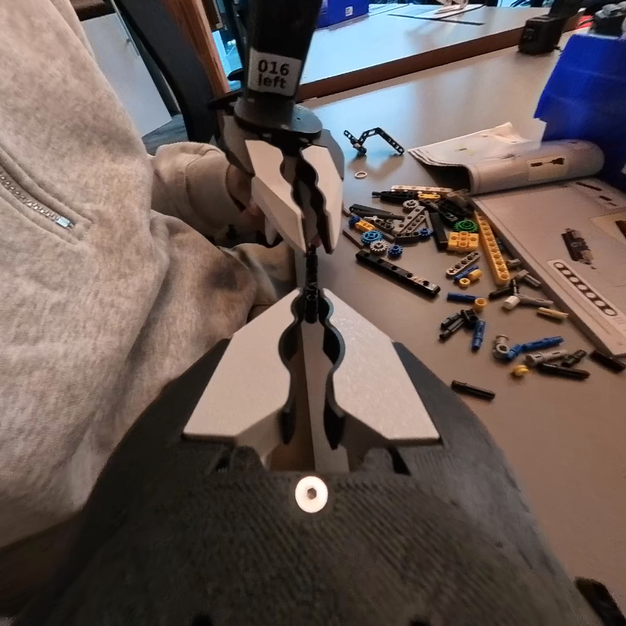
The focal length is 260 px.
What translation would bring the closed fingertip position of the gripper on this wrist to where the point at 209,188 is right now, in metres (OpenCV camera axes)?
(-0.114, -0.122, 0.135)

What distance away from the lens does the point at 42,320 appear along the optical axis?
11.9 cm

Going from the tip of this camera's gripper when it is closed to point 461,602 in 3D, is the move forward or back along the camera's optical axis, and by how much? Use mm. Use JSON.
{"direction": "back", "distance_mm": 114}

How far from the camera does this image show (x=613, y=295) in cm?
18.6

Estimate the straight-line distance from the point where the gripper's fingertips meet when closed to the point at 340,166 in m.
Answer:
0.115

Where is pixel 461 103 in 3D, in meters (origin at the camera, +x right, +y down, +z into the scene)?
(0.270, -0.379, 0.476)

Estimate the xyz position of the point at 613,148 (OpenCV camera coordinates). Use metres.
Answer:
(0.291, -0.160, 0.254)

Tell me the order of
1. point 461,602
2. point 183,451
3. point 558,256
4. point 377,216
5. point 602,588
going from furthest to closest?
point 377,216
point 558,256
point 602,588
point 183,451
point 461,602

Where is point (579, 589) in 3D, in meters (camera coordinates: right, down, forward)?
(0.111, 0.116, 0.110)

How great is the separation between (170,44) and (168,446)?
4.369 ft

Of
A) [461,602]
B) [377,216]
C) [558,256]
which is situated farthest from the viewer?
[377,216]

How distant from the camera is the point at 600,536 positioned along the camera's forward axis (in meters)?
0.120

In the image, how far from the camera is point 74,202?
0.160m

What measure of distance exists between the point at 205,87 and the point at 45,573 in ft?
4.701

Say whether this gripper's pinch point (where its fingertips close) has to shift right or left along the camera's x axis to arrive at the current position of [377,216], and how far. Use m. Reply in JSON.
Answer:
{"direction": "right", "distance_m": 0.073}

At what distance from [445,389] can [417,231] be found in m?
0.227

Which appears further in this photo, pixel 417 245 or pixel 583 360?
pixel 417 245

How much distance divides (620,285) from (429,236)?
141mm

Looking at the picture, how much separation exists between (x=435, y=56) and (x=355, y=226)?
2.256 feet

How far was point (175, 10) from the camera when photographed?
50.73 inches

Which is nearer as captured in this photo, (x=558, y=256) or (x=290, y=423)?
(x=290, y=423)

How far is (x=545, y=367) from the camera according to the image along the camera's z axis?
0.540 feet

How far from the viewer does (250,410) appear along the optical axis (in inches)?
2.74

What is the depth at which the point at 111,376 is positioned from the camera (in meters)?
0.138

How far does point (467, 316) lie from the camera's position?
0.193m

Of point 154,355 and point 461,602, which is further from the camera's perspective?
point 154,355

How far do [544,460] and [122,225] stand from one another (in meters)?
0.289
